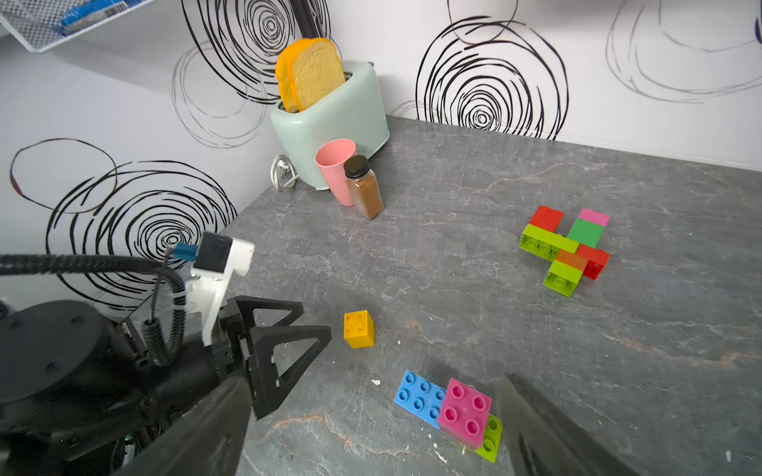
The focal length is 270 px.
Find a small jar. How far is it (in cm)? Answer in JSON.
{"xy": [361, 177], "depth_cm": 43.9}
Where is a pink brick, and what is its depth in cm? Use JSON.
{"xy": [464, 413], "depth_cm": 19.8}
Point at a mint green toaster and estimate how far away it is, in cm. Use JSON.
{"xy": [347, 114], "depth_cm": 51.2}
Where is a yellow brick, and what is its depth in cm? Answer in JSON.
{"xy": [358, 323], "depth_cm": 34.6}
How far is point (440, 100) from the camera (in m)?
0.618
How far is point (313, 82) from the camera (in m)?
0.470
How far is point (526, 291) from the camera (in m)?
0.356
